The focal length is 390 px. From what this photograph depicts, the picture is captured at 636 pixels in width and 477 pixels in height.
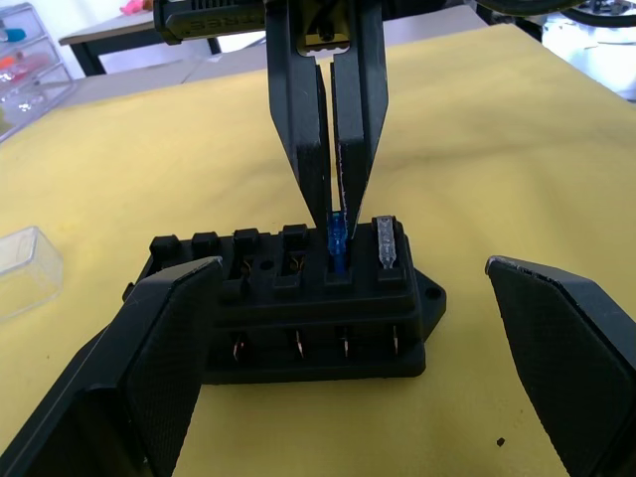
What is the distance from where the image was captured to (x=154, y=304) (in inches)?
2.71

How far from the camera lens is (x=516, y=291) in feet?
0.286

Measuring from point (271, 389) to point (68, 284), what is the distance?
12.2 centimetres

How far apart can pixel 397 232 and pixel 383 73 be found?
46mm

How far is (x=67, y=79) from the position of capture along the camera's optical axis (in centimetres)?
56.9

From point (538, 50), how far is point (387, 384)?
313 millimetres

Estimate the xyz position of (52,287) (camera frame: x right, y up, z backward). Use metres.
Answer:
(-0.122, -0.025, -0.180)

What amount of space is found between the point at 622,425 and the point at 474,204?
0.404ft

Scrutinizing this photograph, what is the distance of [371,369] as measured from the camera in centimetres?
11.3

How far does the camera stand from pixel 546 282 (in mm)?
76

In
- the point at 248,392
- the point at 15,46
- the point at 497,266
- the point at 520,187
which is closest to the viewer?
the point at 497,266

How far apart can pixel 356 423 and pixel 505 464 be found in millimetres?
38

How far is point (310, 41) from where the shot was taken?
5.08 inches

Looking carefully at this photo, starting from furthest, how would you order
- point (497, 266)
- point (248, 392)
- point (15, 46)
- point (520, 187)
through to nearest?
point (15, 46)
point (520, 187)
point (248, 392)
point (497, 266)

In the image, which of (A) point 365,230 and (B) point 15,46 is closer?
(A) point 365,230

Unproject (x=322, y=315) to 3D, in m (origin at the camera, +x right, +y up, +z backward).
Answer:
(0.003, -0.023, -0.110)

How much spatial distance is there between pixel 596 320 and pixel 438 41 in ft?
1.252

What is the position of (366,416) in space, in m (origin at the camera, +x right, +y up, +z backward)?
(0.015, -0.051, -0.109)

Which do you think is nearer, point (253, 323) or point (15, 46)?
point (253, 323)

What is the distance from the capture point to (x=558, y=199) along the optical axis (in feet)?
0.528

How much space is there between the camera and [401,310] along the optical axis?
0.351ft

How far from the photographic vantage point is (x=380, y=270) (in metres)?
0.108

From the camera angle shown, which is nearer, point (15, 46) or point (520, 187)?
point (520, 187)
